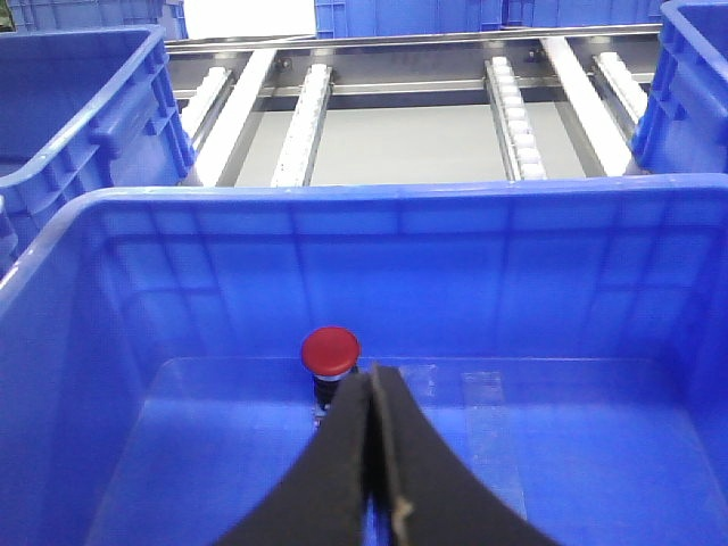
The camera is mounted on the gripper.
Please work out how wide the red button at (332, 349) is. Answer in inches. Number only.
1.5
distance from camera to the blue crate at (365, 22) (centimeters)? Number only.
133.9
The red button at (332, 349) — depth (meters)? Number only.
0.368
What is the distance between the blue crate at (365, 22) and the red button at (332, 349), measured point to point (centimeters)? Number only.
115.4
